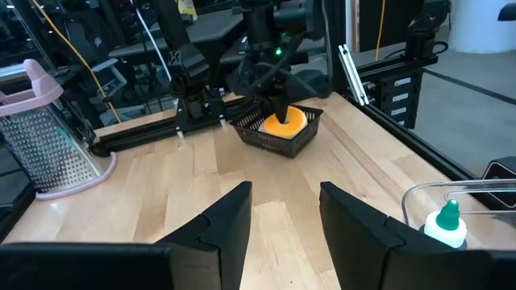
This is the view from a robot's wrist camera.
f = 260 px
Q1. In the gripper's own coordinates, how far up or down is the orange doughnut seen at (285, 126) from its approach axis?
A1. down 7.2 centimeters

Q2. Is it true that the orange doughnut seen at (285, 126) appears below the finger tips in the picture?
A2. no

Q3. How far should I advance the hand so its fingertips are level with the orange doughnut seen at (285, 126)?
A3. roughly 36.5 centimeters

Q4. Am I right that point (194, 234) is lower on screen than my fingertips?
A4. yes

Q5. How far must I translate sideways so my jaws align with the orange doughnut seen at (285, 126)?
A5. right 3.3 centimeters

